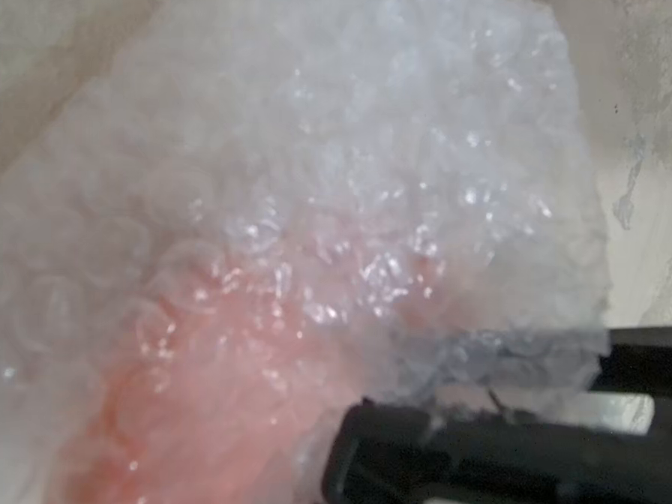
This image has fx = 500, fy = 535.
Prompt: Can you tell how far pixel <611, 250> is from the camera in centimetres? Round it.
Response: About 31 cm

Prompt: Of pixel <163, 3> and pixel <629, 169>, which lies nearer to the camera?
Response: Pixel <163, 3>

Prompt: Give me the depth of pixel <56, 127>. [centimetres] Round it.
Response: About 11 cm

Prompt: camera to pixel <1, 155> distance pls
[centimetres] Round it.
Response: About 10 cm

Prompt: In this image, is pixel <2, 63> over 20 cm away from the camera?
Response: No

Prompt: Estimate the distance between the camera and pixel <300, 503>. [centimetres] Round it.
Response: About 11 cm

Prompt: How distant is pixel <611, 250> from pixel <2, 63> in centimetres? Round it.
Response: About 32 cm

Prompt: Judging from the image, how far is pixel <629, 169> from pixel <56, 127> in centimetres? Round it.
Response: About 31 cm

